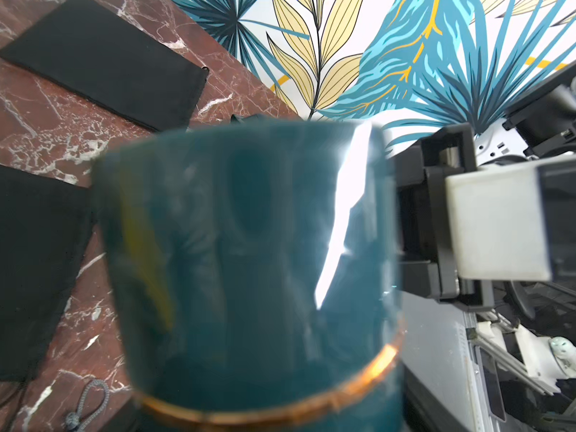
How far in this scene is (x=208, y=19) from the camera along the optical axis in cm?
64.6

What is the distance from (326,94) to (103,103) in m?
0.54

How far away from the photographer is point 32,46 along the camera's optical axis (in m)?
0.34

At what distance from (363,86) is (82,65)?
2.008 ft

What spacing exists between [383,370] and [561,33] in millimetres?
782

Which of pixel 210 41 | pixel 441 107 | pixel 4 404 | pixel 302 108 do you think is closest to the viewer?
pixel 4 404

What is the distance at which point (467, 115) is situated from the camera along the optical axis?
645 mm

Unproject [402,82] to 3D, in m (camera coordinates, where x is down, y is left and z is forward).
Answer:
(-0.321, -0.293, 0.631)

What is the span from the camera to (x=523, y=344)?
2.679 feet

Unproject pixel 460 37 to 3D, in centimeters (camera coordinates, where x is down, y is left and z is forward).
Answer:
(-36.8, -37.7, 54.2)

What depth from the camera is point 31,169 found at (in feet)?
0.96

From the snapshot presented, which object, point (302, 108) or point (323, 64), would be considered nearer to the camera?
point (323, 64)

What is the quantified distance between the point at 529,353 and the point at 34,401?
1192mm

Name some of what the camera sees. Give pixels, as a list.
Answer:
- barrel [246,254]

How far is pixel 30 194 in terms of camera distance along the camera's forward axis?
0.28 metres

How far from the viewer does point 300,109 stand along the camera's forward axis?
2.470 ft

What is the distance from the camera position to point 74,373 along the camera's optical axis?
248 millimetres

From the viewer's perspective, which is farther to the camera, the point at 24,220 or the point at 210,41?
the point at 210,41
